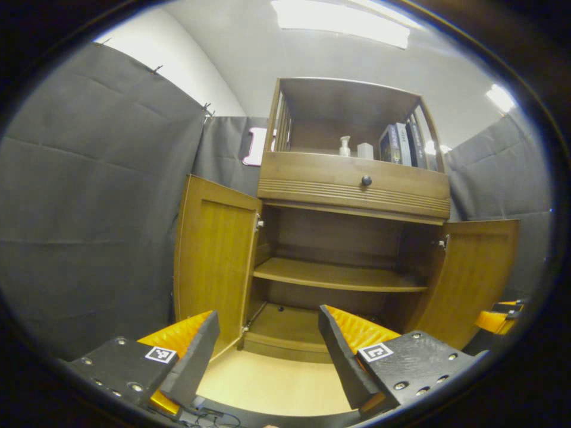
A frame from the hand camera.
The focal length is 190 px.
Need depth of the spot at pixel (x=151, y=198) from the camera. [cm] 71.7 centimeters
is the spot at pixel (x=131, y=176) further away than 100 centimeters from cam no
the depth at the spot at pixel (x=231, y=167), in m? 0.783 meters
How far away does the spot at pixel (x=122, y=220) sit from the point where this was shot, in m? 0.574 meters
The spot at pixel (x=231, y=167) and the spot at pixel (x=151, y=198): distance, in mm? 416 millimeters
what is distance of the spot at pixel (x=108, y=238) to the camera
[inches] 19.7 inches
